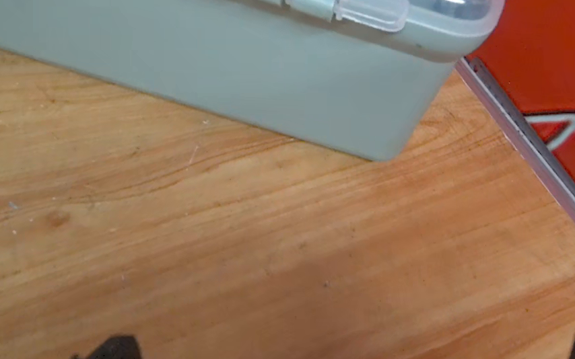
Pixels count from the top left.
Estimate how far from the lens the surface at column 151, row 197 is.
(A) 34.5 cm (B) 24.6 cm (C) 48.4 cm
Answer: B
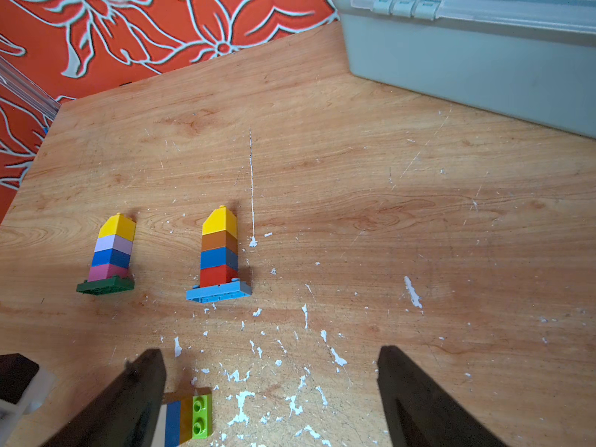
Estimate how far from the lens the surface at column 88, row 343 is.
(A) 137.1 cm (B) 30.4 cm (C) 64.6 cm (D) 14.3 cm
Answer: B
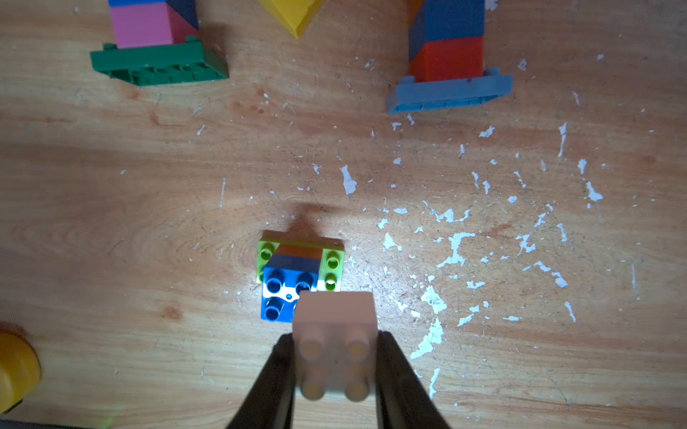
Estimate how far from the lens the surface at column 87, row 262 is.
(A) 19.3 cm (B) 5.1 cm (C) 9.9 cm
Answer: A
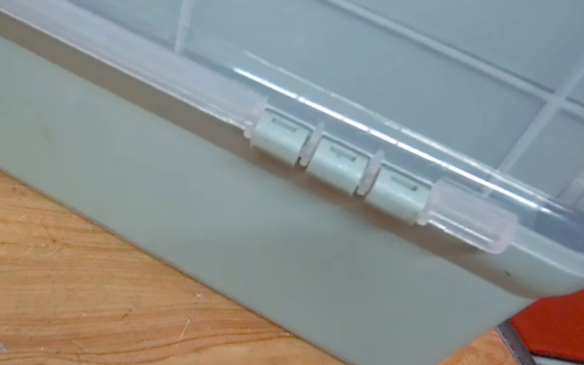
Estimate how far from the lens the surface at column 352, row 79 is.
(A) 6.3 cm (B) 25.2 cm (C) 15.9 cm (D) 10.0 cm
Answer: C
